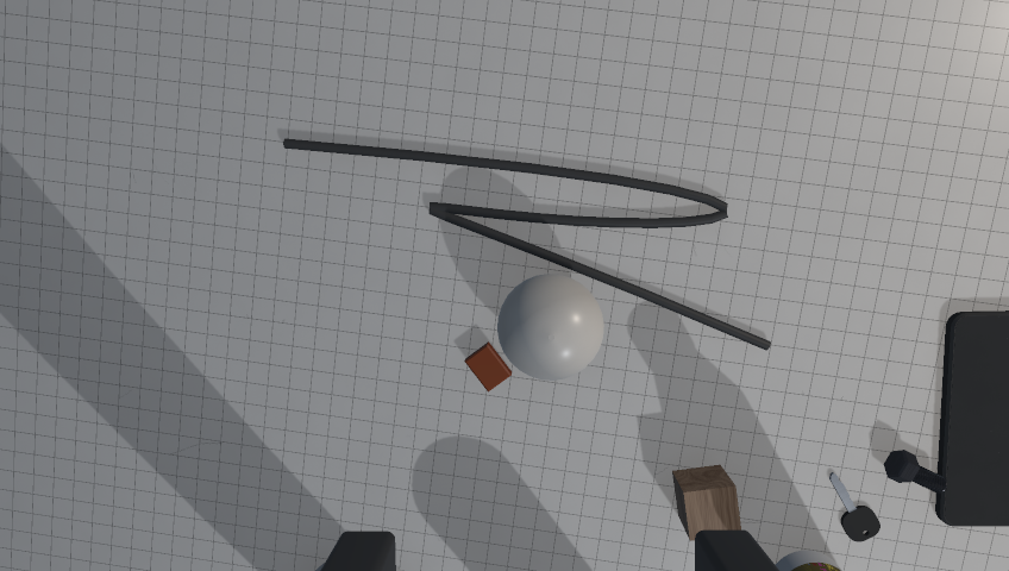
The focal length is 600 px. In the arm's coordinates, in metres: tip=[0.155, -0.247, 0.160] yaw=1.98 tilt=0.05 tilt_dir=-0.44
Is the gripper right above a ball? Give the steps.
Ball: at (550, 327)
Where the gripper would land: (540, 339)
Offset right in the picture ≈ 0.006 m
Offset up in the picture ≈ 0.006 m
Picture right, in the arm's axes = (cos(yaw), sin(yaw)) = (cos(1.98), sin(1.98)) = (-0.398, 0.917)
Picture up, in the arm's axes = (-sin(yaw), cos(yaw)) = (-0.917, -0.398)
Move = offset right × picture right + offset up × picture up = 0.006 × (-0.398, 0.917) + 0.006 × (-0.917, -0.398) = (-0.008, 0.003) m
New position = tip + move = (0.155, -0.247) + (-0.008, 0.003) = (0.147, -0.244) m
Length of the move = √((-0.008)² + 0.003²) = 0.009 m
Lined up (within 0.02 m)? 0.009 < 0.02, so yes
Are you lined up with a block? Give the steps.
Block: at (488, 366)
Where the gripper would land: (540, 339)
Offset right in the picture ≈ -0.035 m
Offset up in the picture ≈ -0.031 m
Picture right, in the arm's axes = (cos(yaw), sin(yaw)) = (cos(1.98), sin(1.98)) = (-0.398, 0.917)
Picture up, in the arm's axes = (-sin(yaw), cos(yaw)) = (-0.917, -0.398)
Move = offset right × picture right + offset up × picture up = -0.035 × (-0.398, 0.917) + (-0.031) × (-0.917, -0.398) = (0.042, -0.020) m
New position = tip + move = (0.155, -0.247) + (0.042, -0.020) = (0.197, -0.267) m
Length of the move = √(0.042² + (-0.020)²) = 0.047 m
Lined up (within 0.02 m)? 0.047 ≥ 0.02, so no
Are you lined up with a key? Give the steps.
Key: at (856, 515)
Where the gripper would land: (540, 339)
Offset right in the picture ≈ 0.215 m
Offset up in the picture ≈ -0.137 m
Picture right, in the arm's axes = (cos(yaw), sin(yaw)) = (cos(1.98), sin(1.98)) = (-0.398, 0.917)
Picture up, in the arm's axes = (-sin(yaw), cos(yaw)) = (-0.917, -0.398)
Move = offset right × picture right + offset up × picture up = 0.215 × (-0.398, 0.917) + (-0.137) × (-0.917, -0.398) = (0.040, 0.252) m
New position = tip + move = (0.155, -0.247) + (0.040, 0.252) = (0.195, 0.005) m
Length of the move = √(0.040² + 0.252²) = 0.255 m
Lined up (within 0.02 m)? 0.255 ≥ 0.02, so no
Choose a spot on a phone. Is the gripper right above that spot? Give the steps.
Phone: at (975, 421)
Where the gripper would land: (540, 339)
Offset right in the picture ≈ 0.285 m
Offset up in the picture ≈ -0.068 m
Picture right, in the arm's axes = (cos(yaw), sin(yaw)) = (cos(1.98), sin(1.98)) = (-0.398, 0.917)
Picture up, in the arm's axes = (-sin(yaw), cos(yaw)) = (-0.917, -0.398)
Move = offset right × picture right + offset up × picture up = 0.285 × (-0.398, 0.917) + (-0.068) × (-0.917, -0.398) = (-0.051, 0.288) m
New position = tip + move = (0.155, -0.247) + (-0.051, 0.288) = (0.104, 0.041) m
Length of the move = √((-0.051)² + 0.288²) = 0.292 m
Lined up (within 0.02 m)? 0.292 ≥ 0.02, so no
